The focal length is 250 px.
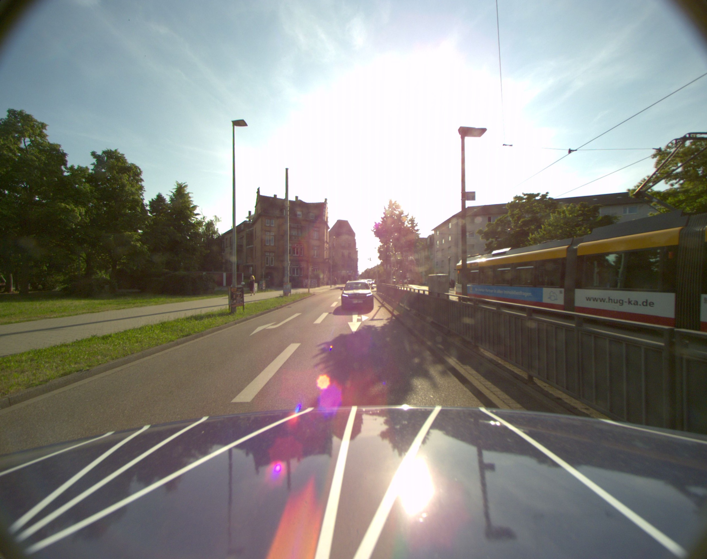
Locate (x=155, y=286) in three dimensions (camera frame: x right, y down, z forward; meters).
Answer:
(-17.80, 0.39, 22.23)

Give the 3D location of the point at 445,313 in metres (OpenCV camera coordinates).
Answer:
(2.22, 0.76, 6.11)

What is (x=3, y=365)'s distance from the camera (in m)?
4.68

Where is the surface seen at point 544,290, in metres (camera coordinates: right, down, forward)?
(8.31, 0.35, 10.92)

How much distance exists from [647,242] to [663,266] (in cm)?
74

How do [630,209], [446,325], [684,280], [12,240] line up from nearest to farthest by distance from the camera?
1. [446,325]
2. [684,280]
3. [12,240]
4. [630,209]

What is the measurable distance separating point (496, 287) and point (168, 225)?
31.9 m

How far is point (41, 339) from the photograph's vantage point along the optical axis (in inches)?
255

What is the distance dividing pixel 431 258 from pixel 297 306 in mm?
62471

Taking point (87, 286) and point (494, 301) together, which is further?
point (87, 286)

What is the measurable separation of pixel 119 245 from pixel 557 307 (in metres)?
30.0

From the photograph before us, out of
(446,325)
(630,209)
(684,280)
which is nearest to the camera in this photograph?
(446,325)

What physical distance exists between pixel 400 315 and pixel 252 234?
55.9 m

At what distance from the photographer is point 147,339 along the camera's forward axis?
6687 millimetres

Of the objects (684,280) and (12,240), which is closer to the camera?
(684,280)

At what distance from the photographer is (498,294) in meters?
14.6

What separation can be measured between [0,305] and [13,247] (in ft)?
46.0

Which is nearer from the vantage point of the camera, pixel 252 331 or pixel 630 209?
pixel 252 331

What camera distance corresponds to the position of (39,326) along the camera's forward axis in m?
8.00

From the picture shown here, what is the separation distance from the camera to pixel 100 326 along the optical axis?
828 cm

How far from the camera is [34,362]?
4.77 m

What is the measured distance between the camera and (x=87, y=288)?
1705 centimetres

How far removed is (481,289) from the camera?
16.7 meters
